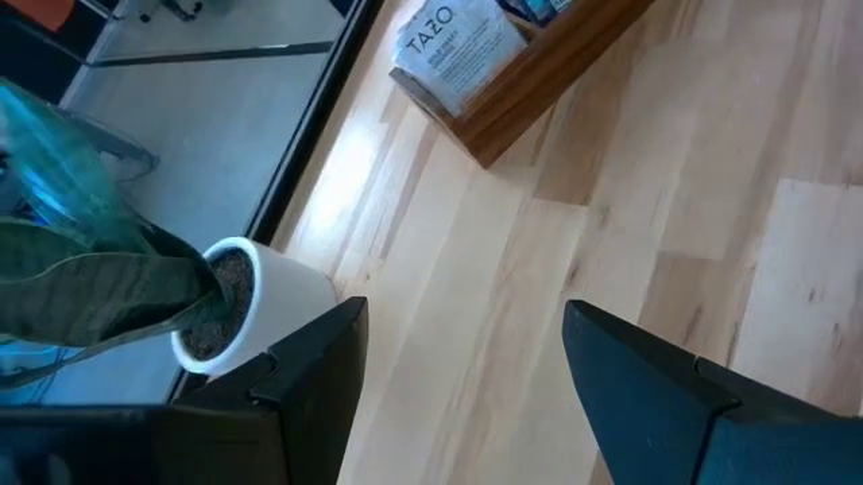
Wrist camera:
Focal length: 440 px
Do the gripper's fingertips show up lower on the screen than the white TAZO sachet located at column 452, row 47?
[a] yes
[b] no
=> [a] yes
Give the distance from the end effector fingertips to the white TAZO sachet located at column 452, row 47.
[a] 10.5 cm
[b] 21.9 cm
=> [b] 21.9 cm
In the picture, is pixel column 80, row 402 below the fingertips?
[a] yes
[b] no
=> [a] yes
